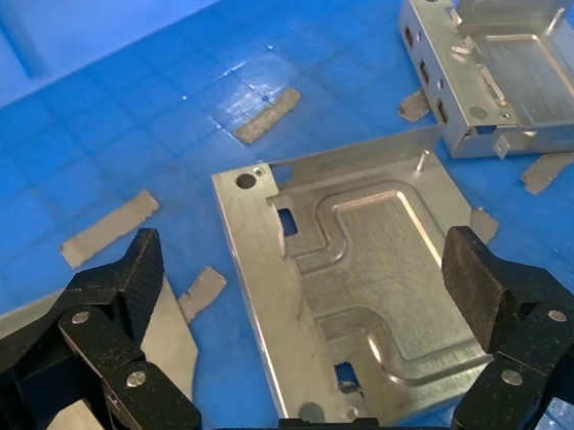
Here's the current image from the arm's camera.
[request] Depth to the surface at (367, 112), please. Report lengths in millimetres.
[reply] 225 mm.
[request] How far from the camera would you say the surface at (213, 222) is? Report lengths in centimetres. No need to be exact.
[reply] 19 cm.
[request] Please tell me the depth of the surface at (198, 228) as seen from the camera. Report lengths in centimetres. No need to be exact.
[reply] 19 cm.
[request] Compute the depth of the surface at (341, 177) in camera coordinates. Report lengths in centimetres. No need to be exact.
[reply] 20 cm.
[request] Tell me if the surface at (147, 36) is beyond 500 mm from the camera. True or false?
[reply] False.
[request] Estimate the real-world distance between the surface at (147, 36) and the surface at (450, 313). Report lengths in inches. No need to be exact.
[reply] 8 in.
